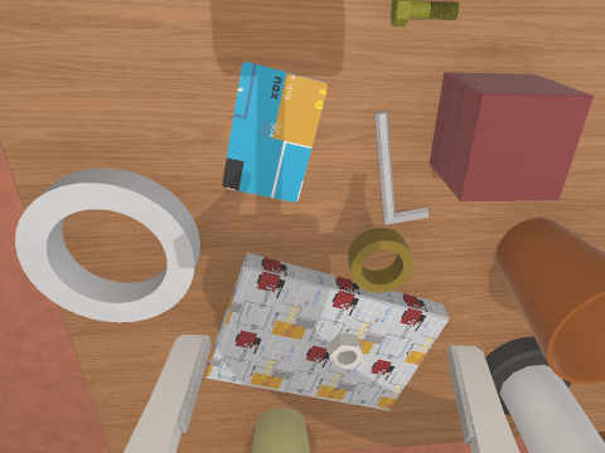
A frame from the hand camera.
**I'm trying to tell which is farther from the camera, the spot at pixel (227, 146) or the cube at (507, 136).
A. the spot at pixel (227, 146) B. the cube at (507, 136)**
A.

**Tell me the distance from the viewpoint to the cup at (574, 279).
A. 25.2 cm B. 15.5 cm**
A.

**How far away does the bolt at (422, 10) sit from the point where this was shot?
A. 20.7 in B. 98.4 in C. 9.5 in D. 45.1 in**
C.

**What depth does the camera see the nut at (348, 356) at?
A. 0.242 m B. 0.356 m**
B.

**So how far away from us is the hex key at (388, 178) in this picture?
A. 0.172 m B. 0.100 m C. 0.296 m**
C.

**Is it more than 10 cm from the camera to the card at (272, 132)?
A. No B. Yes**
B.

